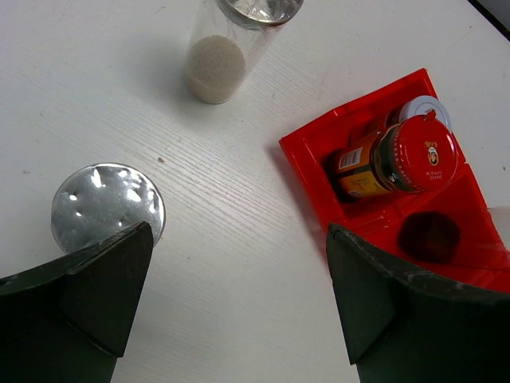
In the photo, the red-lidded jar near 409,159 is found to the right of the gripper.
In the photo, the red divided bin near 480,263 is found to the right of the gripper.
The silver-based cylindrical shaker near 234,31 sits 5.8 inches from the gripper's fingertips.
In the gripper's forward direction, the gap from the tips to the red-lidded jar near 409,159 measures 3.9 inches.
